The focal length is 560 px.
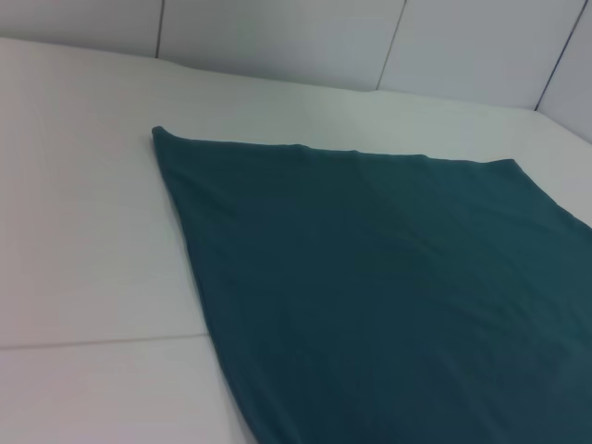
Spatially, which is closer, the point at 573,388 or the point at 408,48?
the point at 573,388

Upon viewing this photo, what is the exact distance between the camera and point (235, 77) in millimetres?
905

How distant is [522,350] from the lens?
0.476 meters

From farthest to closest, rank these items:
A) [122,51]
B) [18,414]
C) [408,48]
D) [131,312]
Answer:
[408,48], [122,51], [131,312], [18,414]

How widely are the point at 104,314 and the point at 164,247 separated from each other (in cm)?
9.5

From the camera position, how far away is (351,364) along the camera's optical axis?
1.345ft

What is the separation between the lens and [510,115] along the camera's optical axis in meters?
1.111

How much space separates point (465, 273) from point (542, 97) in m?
0.775

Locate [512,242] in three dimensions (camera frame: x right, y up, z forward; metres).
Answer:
(0.252, -0.019, 0.643)

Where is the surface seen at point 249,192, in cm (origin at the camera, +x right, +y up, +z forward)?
(-4.3, 3.4, 58.5)

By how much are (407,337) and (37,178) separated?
358mm

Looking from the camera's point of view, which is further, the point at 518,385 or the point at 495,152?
the point at 495,152

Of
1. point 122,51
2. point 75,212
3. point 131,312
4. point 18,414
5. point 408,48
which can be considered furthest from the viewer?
point 408,48

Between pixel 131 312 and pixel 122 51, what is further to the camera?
pixel 122 51

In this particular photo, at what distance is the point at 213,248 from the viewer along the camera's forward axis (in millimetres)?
486

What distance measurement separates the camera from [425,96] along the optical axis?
1.076 m

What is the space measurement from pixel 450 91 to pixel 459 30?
0.114 meters

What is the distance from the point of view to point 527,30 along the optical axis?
1.076 metres

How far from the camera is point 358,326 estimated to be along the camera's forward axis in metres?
0.448

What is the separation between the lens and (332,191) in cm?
63.6

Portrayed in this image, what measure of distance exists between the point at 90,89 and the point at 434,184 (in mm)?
455

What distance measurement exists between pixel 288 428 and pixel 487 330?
0.221 m

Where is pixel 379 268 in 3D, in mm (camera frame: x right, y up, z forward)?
(84, -40, 528)
